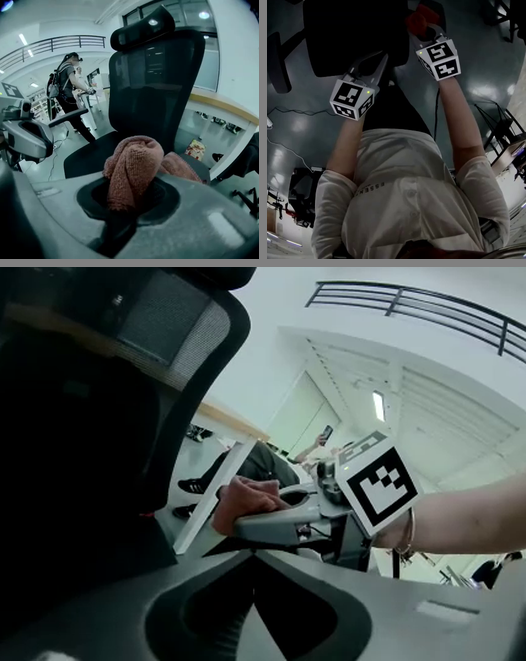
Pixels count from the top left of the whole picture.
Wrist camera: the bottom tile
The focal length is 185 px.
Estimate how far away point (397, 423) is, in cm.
362.5
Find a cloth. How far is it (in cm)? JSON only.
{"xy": [247, 500], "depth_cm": 20.2}
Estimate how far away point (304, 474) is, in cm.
122.9
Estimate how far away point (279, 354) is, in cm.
309.7
